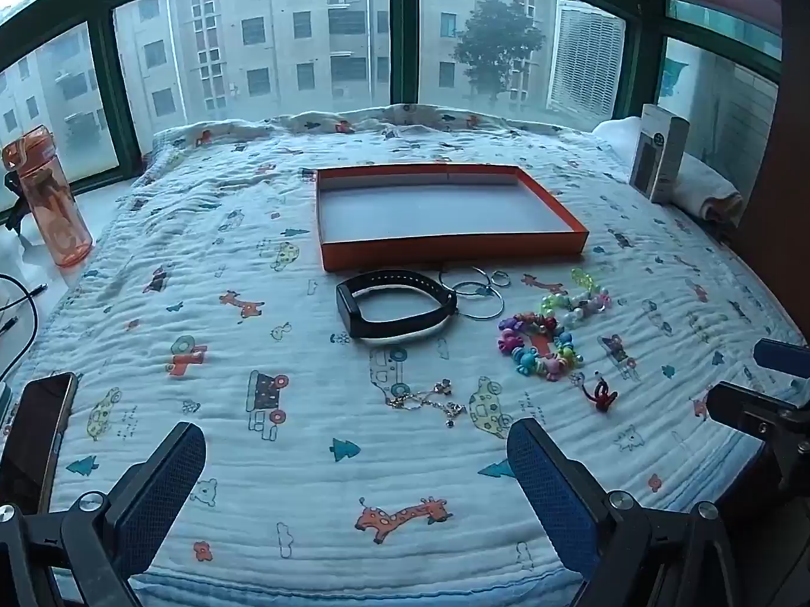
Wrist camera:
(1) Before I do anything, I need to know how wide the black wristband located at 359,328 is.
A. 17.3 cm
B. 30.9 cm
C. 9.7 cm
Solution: C
